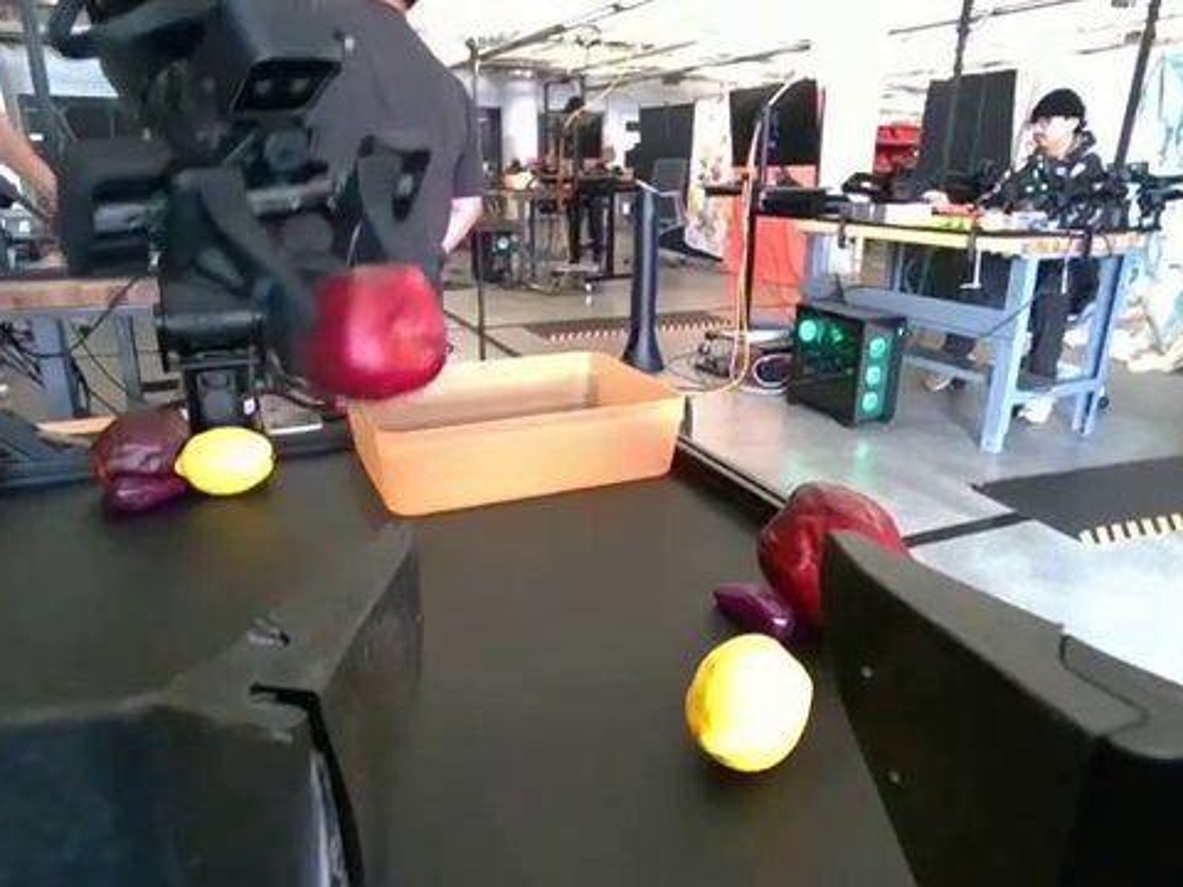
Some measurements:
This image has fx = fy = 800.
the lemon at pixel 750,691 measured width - 49 millimeters
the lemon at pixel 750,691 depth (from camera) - 339 millimeters
